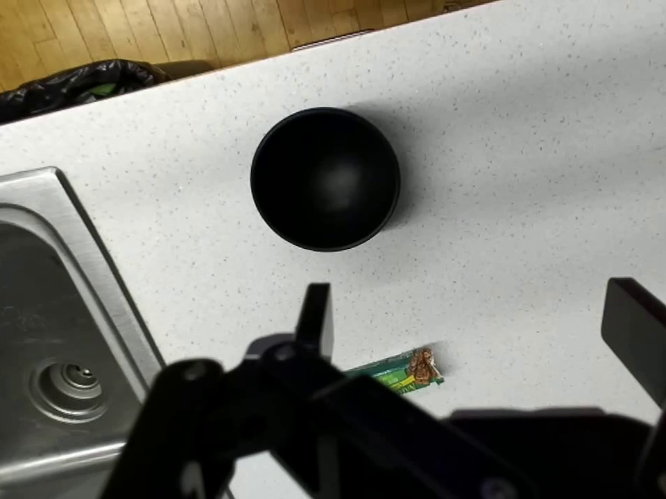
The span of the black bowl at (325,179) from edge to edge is 121mm.
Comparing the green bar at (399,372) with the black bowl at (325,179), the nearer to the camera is the black bowl.
